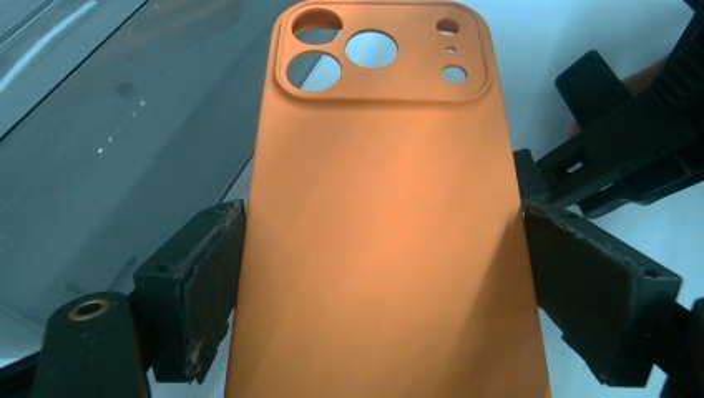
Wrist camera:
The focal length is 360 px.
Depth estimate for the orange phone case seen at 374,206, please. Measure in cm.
about 9.2 cm
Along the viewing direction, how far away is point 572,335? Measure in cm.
about 7.5 cm
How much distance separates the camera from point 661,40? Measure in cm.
about 23.3 cm
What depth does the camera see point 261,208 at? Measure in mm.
about 92 mm
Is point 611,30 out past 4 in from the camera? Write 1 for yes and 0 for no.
1
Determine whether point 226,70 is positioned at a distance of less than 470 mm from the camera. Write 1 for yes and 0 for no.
1
